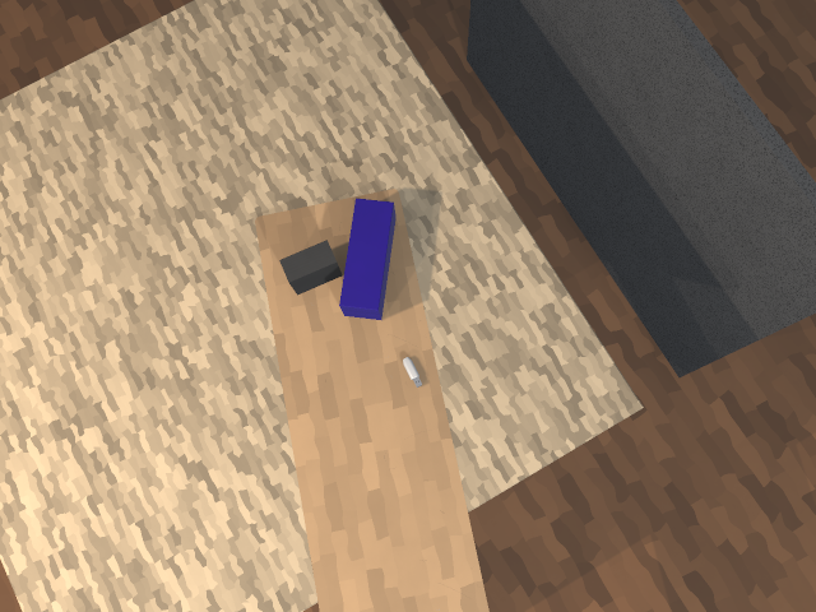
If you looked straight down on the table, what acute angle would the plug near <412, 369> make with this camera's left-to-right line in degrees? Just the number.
64

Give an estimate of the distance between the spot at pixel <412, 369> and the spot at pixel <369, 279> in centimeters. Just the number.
13.1

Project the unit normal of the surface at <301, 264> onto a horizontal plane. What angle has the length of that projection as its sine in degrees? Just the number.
0

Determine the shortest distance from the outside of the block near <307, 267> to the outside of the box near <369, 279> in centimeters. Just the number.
1.1

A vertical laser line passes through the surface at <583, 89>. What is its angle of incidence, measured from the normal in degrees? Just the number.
90

